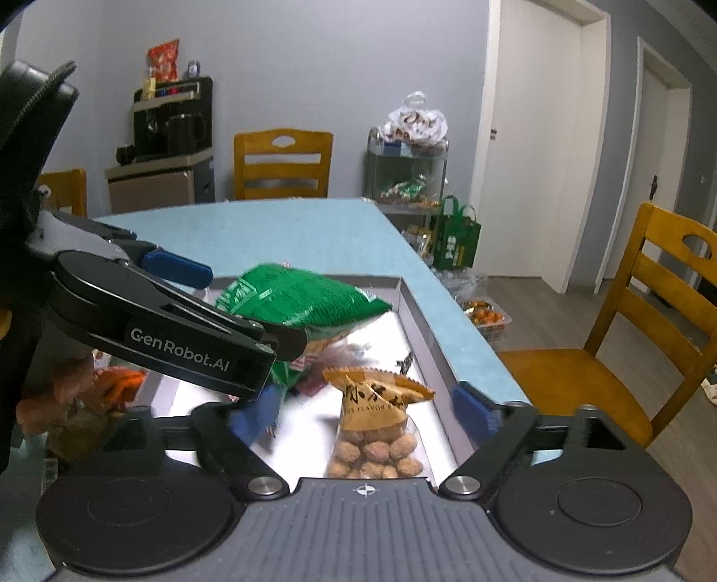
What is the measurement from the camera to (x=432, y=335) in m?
0.232

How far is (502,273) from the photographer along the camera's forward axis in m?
2.108

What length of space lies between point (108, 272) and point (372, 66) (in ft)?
5.131

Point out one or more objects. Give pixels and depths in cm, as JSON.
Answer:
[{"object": "box", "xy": [421, 323], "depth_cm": 25.6}]

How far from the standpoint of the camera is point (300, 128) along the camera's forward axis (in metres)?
1.332

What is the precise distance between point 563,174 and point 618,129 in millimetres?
546

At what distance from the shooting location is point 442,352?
0.215m

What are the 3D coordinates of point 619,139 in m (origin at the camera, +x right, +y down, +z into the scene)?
(1.656, -1.092, 1.511)

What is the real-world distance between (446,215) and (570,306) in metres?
1.108

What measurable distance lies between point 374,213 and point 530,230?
172.1cm

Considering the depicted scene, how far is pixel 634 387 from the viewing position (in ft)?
4.147

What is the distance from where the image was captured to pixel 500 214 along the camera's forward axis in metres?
1.848

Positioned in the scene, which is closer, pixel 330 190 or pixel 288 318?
pixel 288 318

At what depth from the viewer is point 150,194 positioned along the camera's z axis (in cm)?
102.0

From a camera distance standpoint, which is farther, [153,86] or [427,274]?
[153,86]

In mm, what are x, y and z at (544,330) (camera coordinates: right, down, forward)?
(978, 134, 1660)

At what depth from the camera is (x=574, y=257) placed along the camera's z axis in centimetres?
190.4

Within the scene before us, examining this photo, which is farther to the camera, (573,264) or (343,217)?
(573,264)
